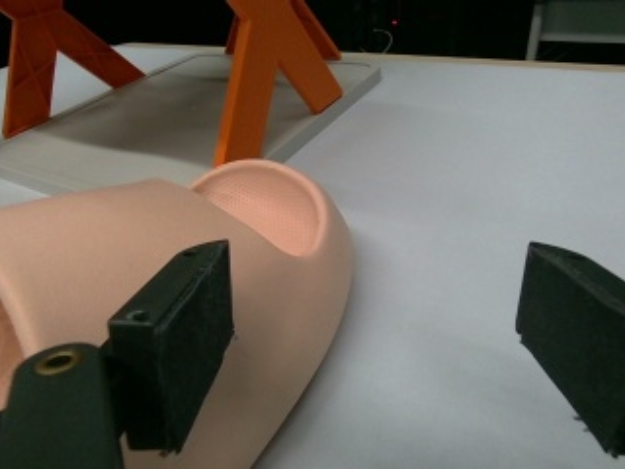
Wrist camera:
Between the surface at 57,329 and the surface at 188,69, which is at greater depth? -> surface at 188,69
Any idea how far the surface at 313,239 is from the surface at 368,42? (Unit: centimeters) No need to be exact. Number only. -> 193
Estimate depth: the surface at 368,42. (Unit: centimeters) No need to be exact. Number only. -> 188
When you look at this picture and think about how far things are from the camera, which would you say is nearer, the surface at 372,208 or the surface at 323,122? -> surface at 372,208
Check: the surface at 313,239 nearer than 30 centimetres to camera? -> yes
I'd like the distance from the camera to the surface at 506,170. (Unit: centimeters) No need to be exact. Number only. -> 24
